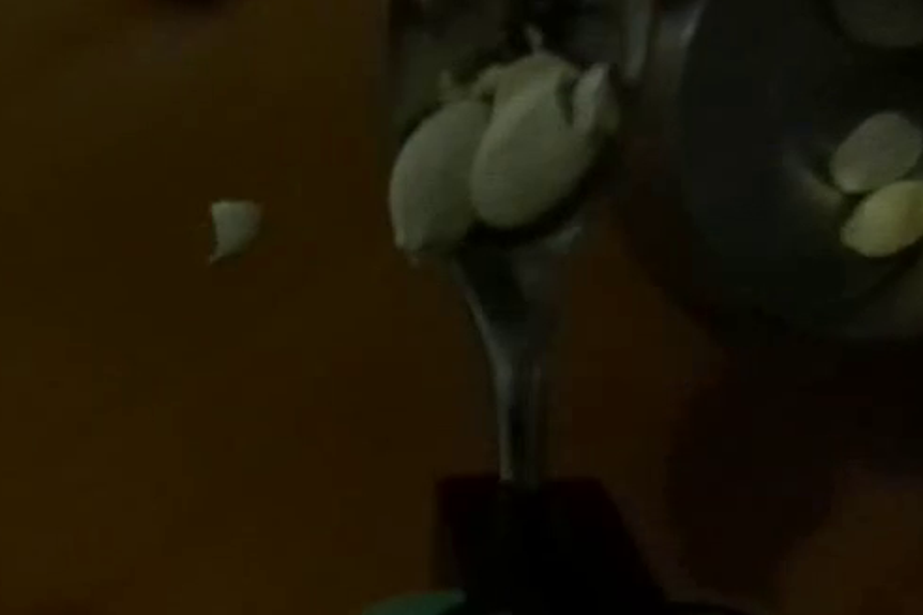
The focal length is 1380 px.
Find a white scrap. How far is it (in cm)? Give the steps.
Location: (877, 154)
Edges: (830, 175), (922, 129)
Size in pixels = √((922 − 830)² + (175 − 129)²) = 103 px
Real size ≈ 1.9 cm
Distance = focal length × real size / size in pixels = 1380 × 1.9 / 103 = 25.5 cm
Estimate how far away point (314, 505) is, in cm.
24.4
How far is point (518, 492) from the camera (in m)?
0.16
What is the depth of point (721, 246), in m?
0.24
